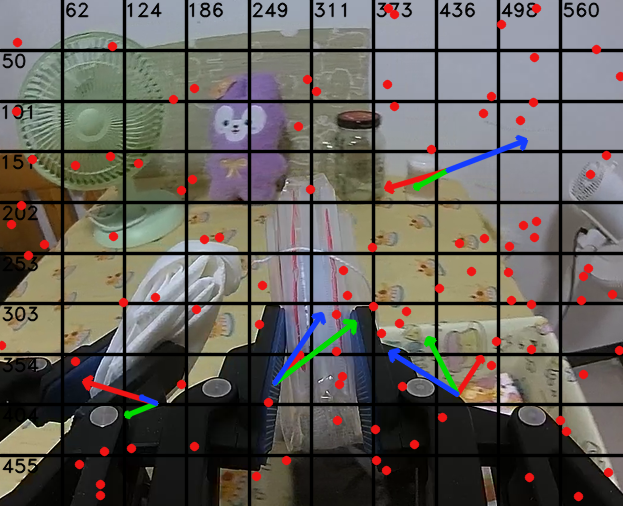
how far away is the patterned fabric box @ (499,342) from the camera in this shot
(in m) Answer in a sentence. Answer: That's 0.236 m.
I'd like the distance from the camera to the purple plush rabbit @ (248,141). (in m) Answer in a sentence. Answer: Its depth is about 0.566 m.
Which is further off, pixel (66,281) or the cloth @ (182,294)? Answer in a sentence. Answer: It's pixel (66,281).
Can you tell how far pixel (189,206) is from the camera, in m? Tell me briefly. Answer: Roughly 0.625 m.
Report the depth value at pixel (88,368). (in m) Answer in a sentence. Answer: I'd say 0.106 m.
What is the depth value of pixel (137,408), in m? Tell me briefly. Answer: Maybe 0.097 m.
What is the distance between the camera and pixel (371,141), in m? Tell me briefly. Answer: About 0.543 m from the camera.
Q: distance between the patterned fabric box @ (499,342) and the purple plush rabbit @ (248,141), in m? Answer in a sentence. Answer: That's roughly 0.473 m.
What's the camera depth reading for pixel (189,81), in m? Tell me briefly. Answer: 0.605 m from the camera.
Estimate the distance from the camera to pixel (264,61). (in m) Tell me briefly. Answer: 0.581 m.
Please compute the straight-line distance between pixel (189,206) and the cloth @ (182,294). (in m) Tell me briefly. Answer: About 0.542 m apart.
